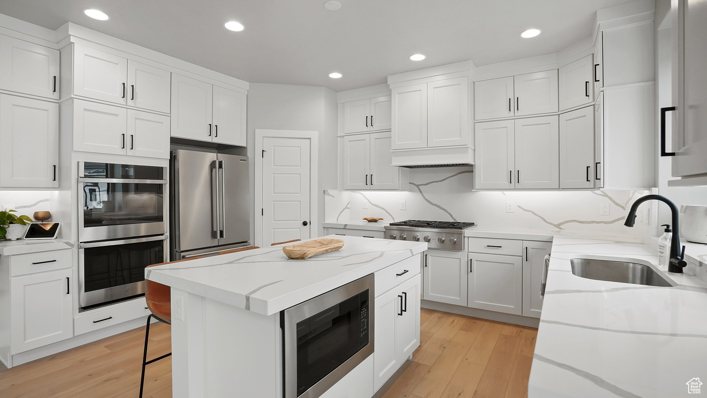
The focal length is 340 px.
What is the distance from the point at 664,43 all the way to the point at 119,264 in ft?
15.2

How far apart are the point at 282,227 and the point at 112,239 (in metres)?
1.75

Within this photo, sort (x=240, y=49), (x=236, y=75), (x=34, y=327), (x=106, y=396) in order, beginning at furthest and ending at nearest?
(x=236, y=75) > (x=240, y=49) > (x=34, y=327) > (x=106, y=396)

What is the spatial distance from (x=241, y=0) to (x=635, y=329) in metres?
2.82

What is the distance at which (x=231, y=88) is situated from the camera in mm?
4012

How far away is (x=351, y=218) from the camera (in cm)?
493

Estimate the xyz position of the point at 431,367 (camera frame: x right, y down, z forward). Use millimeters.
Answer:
(577, 1244, 2496)

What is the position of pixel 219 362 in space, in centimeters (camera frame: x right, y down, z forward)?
(-59, 72, 149)

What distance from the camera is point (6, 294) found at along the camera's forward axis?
2533 mm

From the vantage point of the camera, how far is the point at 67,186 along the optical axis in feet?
9.29

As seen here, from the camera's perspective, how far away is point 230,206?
12.7 feet

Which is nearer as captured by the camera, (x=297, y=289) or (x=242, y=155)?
(x=297, y=289)

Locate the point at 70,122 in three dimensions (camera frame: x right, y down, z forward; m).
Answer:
(-2.33, -0.63, 2.79)

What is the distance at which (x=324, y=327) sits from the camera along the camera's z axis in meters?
1.53

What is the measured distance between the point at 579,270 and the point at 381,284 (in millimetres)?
1236

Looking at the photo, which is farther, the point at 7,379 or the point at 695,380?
the point at 7,379

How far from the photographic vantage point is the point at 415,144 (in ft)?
12.8

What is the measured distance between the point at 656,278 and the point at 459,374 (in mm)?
1334

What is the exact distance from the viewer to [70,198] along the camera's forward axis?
282 cm

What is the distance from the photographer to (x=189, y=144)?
3977 mm

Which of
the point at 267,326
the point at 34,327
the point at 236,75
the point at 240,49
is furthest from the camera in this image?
the point at 236,75

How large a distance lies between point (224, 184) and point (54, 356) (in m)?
2.03

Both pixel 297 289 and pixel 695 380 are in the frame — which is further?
pixel 297 289
